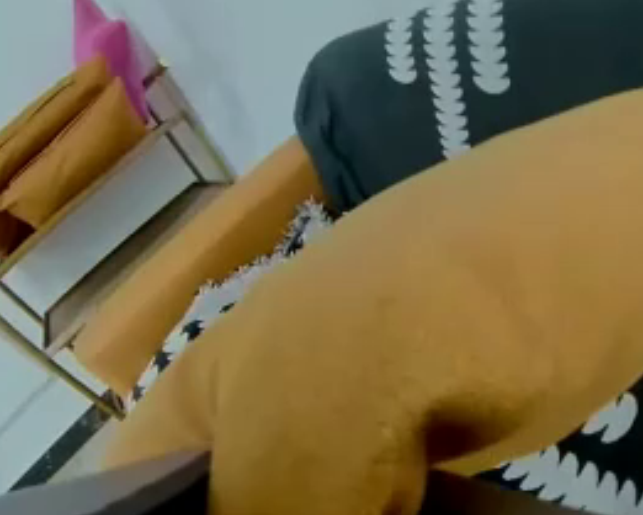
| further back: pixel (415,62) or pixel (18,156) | pixel (18,156) |
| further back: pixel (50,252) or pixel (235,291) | pixel (50,252) |
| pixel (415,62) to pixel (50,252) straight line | 105.9 cm |
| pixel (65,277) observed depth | 96.9 cm |
